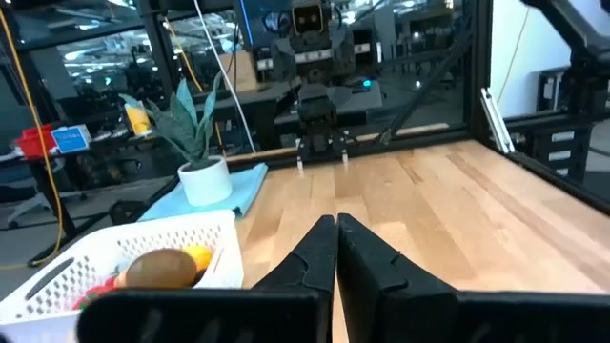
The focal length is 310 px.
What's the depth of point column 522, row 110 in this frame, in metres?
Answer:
In this image, the depth of point column 522, row 110 is roughly 3.132 m.
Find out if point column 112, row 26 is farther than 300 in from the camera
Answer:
Nope.
